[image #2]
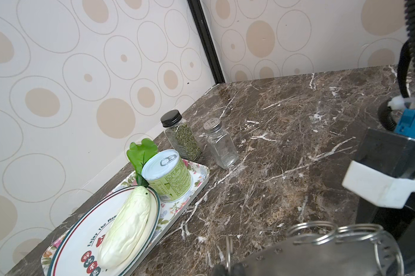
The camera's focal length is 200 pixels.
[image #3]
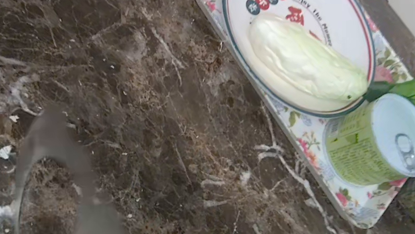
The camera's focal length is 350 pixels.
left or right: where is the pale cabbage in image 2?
Left.
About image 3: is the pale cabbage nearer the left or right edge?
Right.
